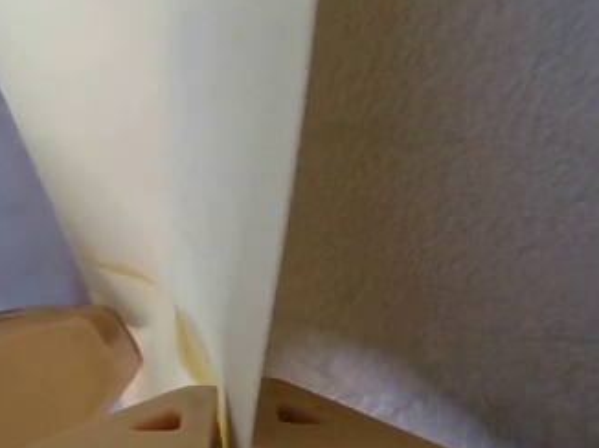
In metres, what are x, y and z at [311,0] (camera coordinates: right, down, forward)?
(0.001, -0.025, 0.080)

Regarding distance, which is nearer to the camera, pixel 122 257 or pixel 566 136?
pixel 566 136

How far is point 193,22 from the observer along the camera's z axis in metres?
0.094

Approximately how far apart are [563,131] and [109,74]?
0.074m

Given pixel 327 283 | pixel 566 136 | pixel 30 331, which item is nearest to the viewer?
pixel 566 136

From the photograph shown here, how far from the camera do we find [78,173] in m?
0.139

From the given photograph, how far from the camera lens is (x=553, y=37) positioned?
64mm

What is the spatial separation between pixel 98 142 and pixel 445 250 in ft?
0.233

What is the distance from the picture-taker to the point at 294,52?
0.085 meters

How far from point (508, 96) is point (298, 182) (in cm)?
3.3

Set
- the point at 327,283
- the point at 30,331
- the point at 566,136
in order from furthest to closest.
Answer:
the point at 30,331 → the point at 327,283 → the point at 566,136

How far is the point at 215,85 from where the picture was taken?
0.318ft

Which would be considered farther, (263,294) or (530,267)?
(263,294)

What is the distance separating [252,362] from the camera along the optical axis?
0.117m

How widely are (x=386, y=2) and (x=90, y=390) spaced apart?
0.091m

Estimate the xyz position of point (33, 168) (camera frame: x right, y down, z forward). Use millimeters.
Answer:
(-59, -12, 155)

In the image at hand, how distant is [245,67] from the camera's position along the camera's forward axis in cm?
9.1

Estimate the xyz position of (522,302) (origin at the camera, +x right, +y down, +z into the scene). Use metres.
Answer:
(0.023, 0.008, 0.079)

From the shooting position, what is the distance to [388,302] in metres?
0.094

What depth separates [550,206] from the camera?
0.235 feet

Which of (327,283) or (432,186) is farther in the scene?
(327,283)

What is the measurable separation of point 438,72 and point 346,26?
1.2 cm

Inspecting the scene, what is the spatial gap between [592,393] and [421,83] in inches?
1.42
